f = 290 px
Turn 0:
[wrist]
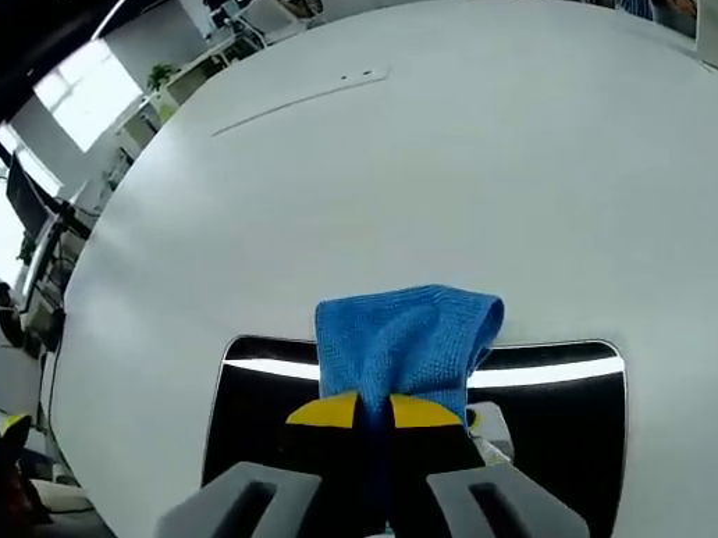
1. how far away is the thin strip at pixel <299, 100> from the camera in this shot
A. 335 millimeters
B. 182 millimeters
A
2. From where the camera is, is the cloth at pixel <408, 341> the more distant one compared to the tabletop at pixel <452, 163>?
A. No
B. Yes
A
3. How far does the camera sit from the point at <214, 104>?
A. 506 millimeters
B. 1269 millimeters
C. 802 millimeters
A
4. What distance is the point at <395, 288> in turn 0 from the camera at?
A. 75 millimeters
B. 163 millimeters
B
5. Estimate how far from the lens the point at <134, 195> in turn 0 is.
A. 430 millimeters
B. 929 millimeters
A
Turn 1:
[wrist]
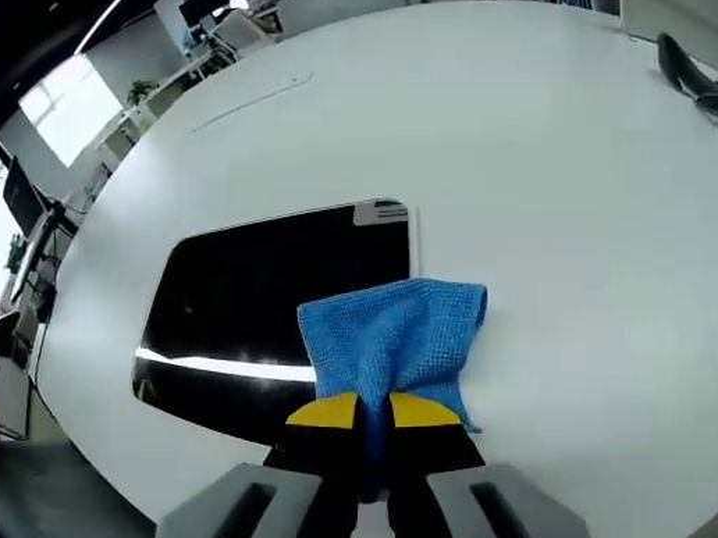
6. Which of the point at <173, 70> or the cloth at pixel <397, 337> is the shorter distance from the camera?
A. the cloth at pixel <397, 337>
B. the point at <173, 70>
A
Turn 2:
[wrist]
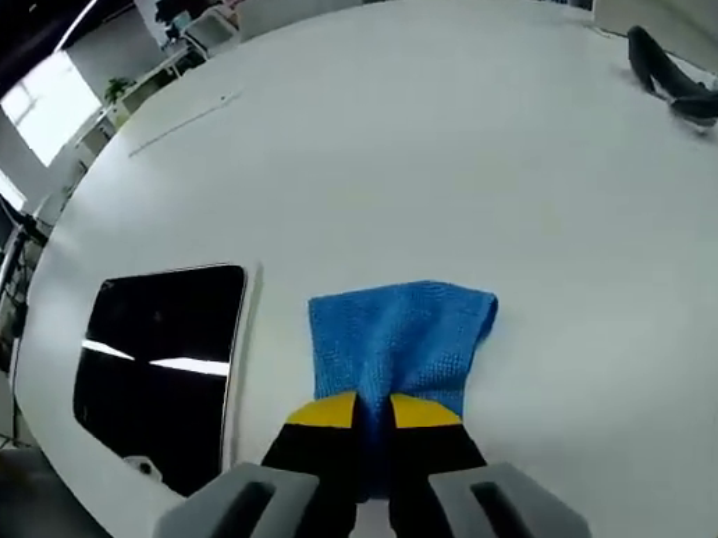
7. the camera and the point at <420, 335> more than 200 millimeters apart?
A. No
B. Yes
A
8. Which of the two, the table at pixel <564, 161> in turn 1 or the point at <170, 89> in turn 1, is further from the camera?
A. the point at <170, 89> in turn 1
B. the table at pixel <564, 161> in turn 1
A
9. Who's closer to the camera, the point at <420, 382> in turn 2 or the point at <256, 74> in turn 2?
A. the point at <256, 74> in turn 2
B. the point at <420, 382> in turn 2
B
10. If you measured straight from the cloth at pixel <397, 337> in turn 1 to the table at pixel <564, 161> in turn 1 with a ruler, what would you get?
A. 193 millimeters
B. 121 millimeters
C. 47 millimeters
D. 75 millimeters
A
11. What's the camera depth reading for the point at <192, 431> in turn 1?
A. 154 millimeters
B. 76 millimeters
A
